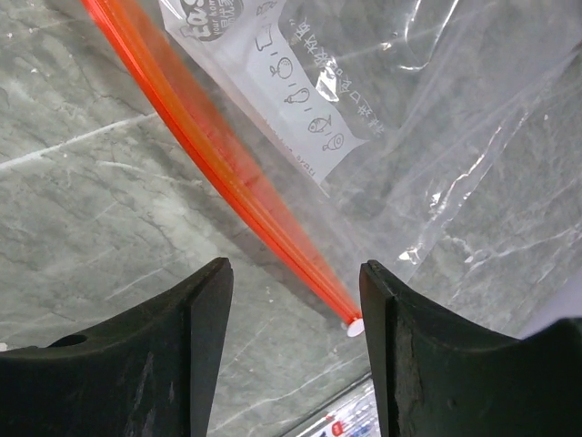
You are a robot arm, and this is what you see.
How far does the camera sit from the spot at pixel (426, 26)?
Approx. 223 millimetres.

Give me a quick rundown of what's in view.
Two black gripper fingers reach in from the bottom over a grey, marble-patterned surface with pale veins. Between them is the end of a long orange strip along the edge of a clear plastic bag printed with small fish outlines. Part of another item with a printed, colourful surface shows at the bottom edge.

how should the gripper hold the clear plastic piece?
Gently, by its stiffer orange edge

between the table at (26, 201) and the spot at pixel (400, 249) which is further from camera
The spot at pixel (400, 249).

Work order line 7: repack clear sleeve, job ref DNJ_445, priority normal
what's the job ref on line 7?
DNJ_445

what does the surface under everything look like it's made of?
Grey marble or marble-look stone

